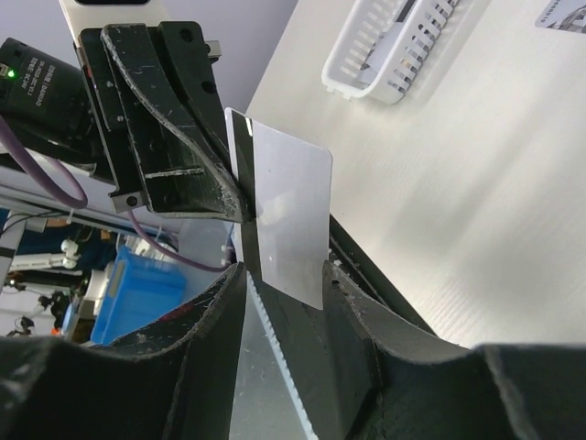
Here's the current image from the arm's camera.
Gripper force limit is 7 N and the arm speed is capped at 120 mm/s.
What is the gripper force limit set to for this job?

The gripper force limit is 7 N.

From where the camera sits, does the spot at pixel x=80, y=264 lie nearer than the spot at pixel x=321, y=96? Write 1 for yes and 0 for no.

0

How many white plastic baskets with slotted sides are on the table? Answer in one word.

One

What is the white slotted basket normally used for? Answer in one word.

Storage

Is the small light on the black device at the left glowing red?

No, the small light is glowing green.

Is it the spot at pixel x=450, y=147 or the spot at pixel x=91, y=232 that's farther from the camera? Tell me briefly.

The spot at pixel x=91, y=232, I'd say.

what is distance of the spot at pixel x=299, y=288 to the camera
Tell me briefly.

Maybe 14.7 cm.

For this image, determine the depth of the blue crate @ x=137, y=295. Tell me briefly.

Close to 61.6 cm.

